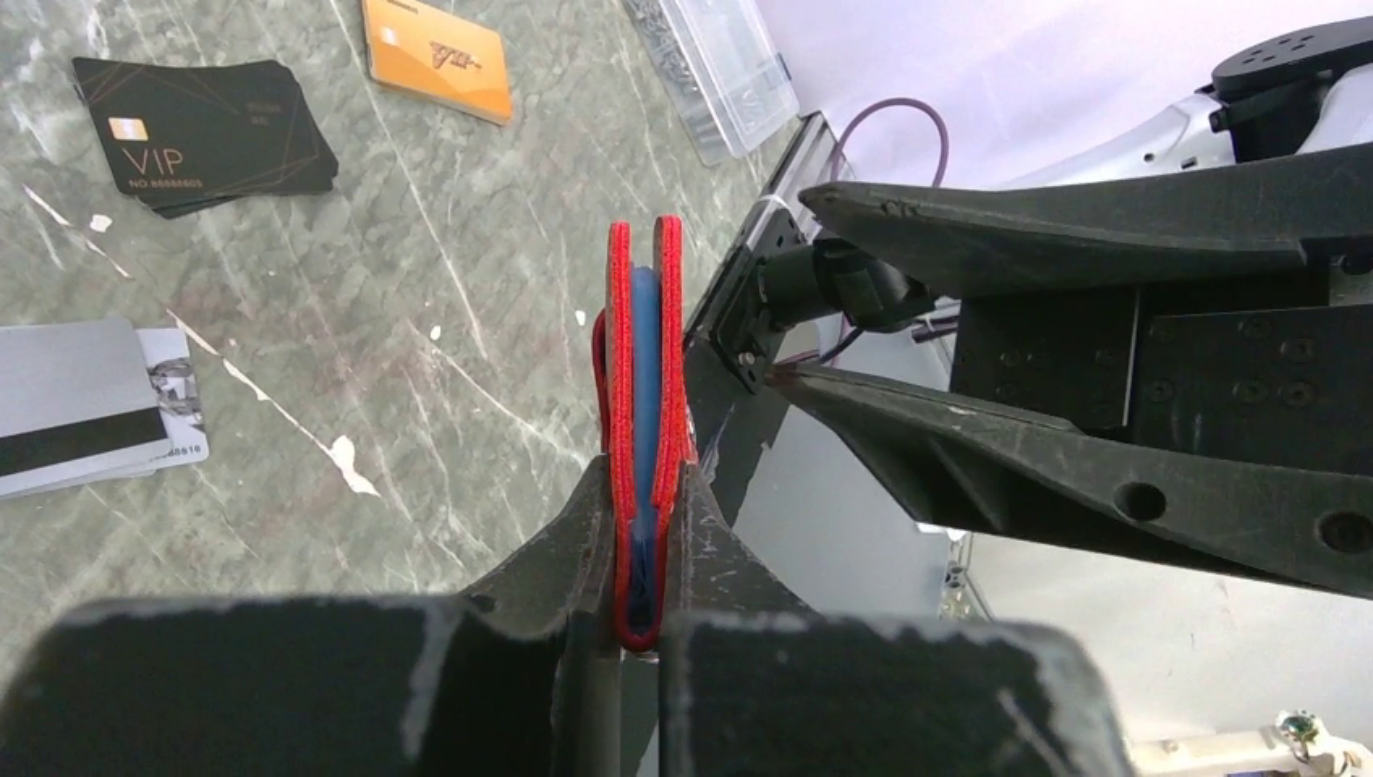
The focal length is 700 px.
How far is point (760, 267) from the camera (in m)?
0.605
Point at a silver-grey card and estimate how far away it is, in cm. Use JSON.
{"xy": [73, 423], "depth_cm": 24.5}
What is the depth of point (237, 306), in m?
0.296
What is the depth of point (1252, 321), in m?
0.153
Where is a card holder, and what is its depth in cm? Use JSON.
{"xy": [641, 324], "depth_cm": 12.2}
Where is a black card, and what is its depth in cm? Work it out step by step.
Pixel: (201, 130)
Opposite edges: (203, 210), (205, 67)
Size in the image = √((205 − 203)² + (210 − 67)²) = 143 px
Actual size ≈ 6.3 cm
Depth = focal length × actual size / size in the image = 700 × 6.3 / 143 = 30.8 cm
